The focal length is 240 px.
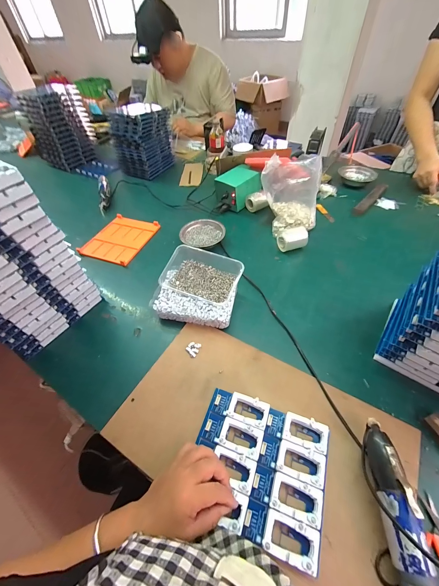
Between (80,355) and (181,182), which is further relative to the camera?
(181,182)

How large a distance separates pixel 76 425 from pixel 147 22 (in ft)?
5.008

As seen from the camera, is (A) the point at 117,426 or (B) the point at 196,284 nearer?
(A) the point at 117,426

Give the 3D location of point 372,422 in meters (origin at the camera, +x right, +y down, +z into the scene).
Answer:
(0.226, 0.191, 0.349)

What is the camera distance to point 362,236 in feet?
2.155

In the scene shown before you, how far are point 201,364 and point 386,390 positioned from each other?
330mm

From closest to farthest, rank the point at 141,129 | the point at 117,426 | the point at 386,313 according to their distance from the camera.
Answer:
the point at 117,426
the point at 386,313
the point at 141,129

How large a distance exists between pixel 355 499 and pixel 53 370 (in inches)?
22.53

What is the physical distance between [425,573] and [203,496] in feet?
0.802

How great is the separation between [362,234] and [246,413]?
0.576 metres

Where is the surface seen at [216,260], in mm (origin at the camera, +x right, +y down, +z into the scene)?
(-8, -74, 536)

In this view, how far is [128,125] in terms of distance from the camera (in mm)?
853

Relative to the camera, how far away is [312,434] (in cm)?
37.1

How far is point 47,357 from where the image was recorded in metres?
0.500

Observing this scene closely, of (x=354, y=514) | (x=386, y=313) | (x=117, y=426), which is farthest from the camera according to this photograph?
(x=386, y=313)

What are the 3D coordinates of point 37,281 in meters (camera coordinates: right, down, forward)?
(-0.331, -0.021, 0.431)

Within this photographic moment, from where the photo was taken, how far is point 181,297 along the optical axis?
0.525 m

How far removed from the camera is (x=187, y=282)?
0.537m

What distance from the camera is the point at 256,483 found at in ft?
1.087

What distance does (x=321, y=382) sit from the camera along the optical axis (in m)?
0.420

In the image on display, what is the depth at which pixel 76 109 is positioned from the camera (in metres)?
1.030

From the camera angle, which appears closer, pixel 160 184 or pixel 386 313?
pixel 386 313

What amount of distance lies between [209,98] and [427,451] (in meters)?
1.558
